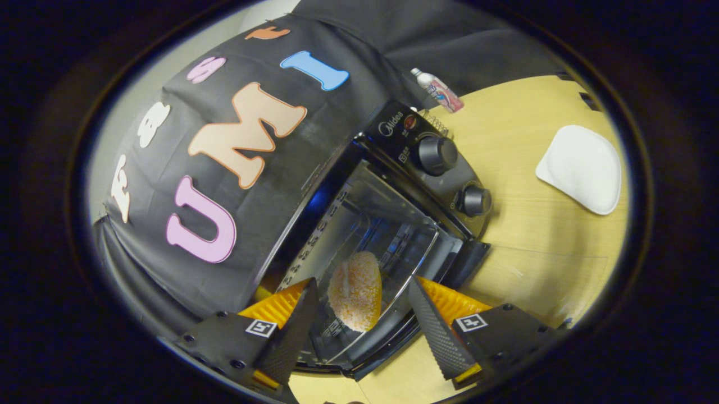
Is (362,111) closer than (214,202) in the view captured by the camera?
No

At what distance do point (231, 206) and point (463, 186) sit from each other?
2.009ft

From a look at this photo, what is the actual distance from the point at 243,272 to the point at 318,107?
726mm

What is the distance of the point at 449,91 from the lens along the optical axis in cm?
37.1

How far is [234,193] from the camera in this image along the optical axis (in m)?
0.482

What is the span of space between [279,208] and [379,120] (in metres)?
0.522

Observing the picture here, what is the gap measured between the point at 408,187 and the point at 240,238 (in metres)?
0.588

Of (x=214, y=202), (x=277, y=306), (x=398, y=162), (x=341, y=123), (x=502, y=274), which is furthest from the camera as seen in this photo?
(x=341, y=123)

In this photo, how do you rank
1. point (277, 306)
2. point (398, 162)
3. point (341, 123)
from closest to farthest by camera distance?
point (277, 306) < point (398, 162) < point (341, 123)

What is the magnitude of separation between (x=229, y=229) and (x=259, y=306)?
55.0 cm

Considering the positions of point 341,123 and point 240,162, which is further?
point 341,123

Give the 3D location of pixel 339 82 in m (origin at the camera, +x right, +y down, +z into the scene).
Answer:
(-0.095, -0.584, 0.562)

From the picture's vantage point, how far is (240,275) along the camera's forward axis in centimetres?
50.7

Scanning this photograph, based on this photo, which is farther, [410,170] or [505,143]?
[505,143]

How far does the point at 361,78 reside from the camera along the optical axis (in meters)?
0.593

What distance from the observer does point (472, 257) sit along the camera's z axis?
0.168 m

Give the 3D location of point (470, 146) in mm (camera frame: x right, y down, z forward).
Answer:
(221, -148, 313)

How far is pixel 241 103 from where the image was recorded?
17.02 inches

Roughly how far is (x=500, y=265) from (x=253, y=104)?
78.7 cm

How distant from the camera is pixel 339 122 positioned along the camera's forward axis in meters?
0.590

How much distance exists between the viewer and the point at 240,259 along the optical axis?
506 mm

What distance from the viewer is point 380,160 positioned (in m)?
0.119

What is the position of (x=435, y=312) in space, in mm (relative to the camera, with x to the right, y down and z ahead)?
(40, 65, 81)
